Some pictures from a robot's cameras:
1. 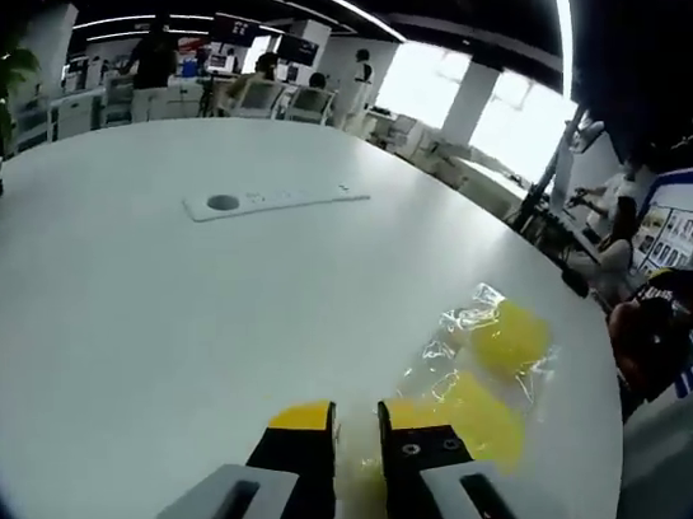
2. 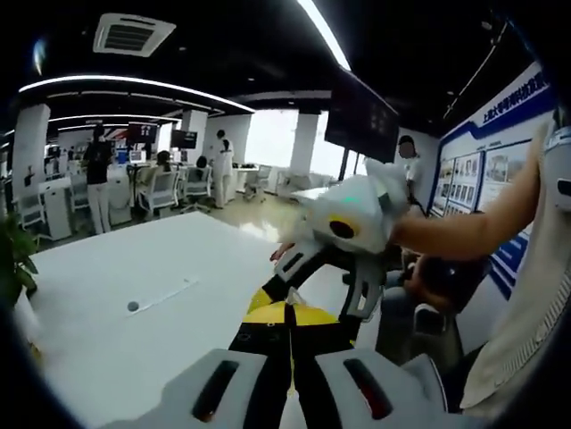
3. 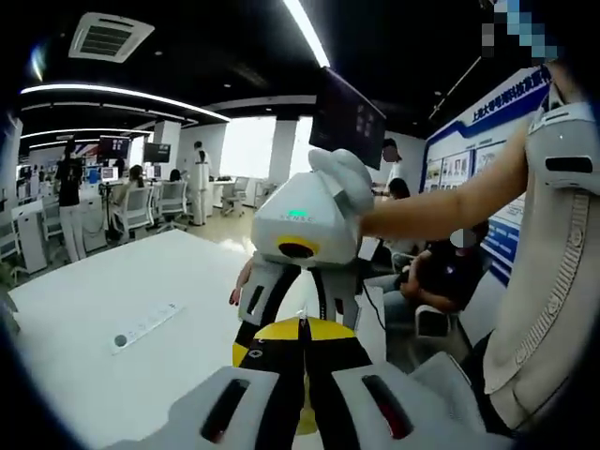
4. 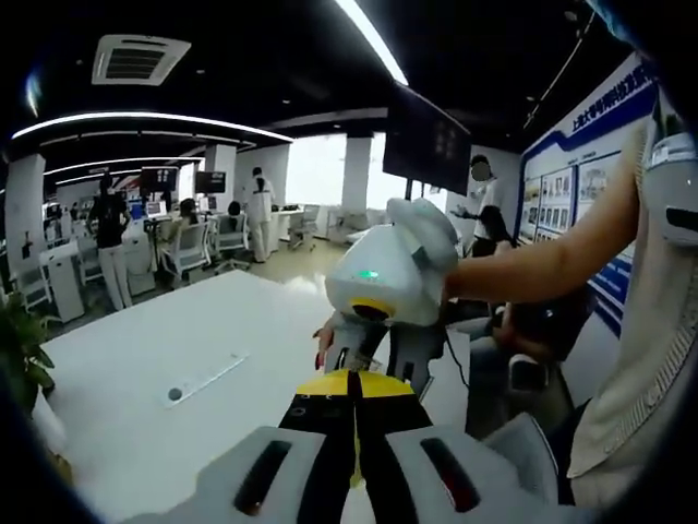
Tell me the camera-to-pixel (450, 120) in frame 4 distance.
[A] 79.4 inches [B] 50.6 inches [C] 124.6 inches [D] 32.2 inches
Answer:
[D]
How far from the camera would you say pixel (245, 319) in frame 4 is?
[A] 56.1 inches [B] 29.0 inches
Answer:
[B]
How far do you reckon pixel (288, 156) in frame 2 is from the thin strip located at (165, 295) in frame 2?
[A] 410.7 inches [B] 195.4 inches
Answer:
[B]
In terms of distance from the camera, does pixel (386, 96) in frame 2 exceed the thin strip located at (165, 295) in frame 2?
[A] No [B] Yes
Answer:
[B]
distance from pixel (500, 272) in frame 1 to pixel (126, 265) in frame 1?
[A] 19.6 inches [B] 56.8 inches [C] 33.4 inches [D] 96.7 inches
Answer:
[A]
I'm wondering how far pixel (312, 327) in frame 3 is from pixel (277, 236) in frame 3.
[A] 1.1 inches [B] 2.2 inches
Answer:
[B]
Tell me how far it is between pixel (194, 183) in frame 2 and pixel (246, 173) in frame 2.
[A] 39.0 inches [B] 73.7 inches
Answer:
[B]
